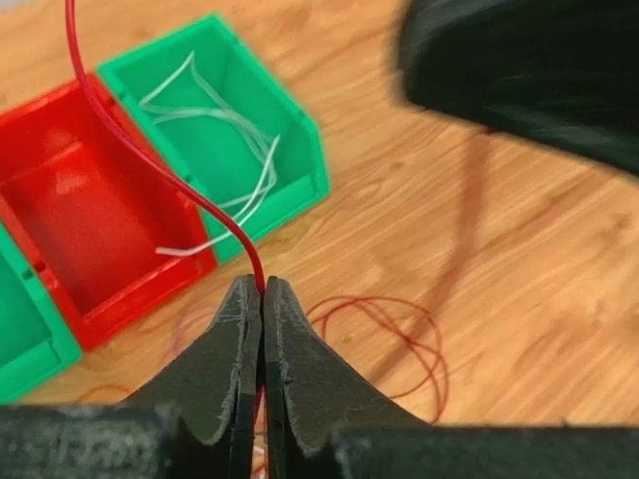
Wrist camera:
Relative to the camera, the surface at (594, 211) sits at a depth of 63.7 cm.
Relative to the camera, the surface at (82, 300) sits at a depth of 47.8 cm.
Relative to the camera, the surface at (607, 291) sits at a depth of 60.2 cm.
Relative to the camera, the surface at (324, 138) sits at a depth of 59.8 cm.
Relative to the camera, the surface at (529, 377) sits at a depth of 54.8 cm.
